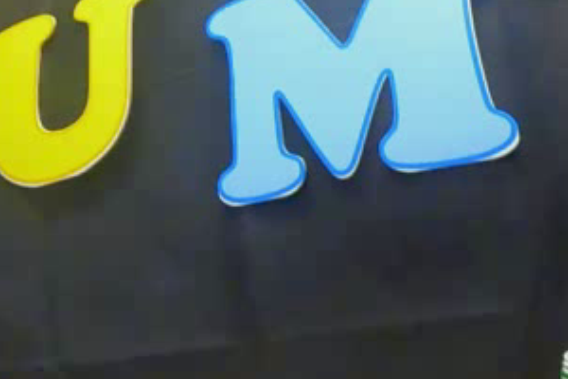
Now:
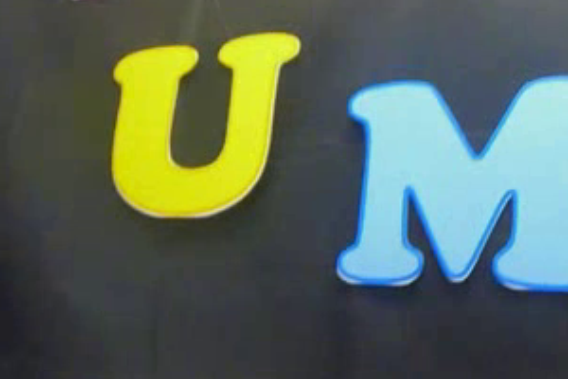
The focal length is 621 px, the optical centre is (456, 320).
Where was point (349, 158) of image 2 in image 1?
[214, 79]
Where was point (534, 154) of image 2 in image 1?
[405, 29]
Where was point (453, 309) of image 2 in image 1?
[352, 213]
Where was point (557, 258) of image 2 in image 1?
[450, 130]
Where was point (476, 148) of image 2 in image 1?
[341, 37]
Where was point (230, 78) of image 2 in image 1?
[86, 32]
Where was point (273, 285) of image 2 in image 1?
[161, 230]
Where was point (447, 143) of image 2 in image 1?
[311, 39]
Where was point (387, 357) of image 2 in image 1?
[288, 281]
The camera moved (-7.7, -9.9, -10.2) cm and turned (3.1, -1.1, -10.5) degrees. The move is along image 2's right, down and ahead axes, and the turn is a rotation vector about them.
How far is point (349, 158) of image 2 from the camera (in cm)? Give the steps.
In image 1: (214, 79)
Lens distortion: too large to triangulate
Estimated depth ≈ 76.1 cm
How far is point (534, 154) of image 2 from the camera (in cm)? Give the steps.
In image 1: (405, 29)
Lens distortion: too large to triangulate
Estimated depth ≈ 73.7 cm
